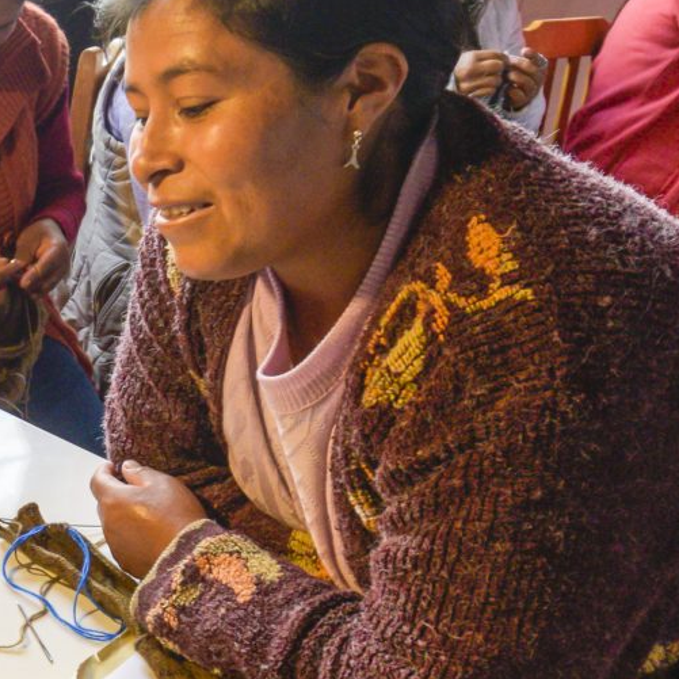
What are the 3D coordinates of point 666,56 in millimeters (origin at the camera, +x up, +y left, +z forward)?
(561, -642, 2438)

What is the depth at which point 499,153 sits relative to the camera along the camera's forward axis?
94cm

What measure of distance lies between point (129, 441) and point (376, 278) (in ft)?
1.19

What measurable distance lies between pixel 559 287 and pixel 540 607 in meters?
0.22

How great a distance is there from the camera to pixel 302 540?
1.15 metres

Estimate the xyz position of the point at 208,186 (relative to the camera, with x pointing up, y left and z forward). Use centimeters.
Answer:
(12, 10, 92)

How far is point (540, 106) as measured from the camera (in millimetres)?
2401

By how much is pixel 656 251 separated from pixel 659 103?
5.53 ft

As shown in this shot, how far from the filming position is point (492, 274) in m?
0.89

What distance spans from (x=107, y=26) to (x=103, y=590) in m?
0.51

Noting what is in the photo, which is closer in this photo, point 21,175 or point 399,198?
point 399,198

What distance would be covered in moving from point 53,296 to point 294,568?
1176 millimetres

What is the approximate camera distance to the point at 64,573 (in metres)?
1.14

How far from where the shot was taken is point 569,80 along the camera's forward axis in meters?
2.64

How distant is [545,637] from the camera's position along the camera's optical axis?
0.86 m

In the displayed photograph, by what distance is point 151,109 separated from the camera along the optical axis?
93 cm

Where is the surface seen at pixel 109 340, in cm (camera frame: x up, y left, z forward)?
(0, 37, 191)

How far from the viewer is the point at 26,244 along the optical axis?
1762 millimetres

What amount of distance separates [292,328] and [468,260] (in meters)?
0.25

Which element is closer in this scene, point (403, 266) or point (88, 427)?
point (403, 266)
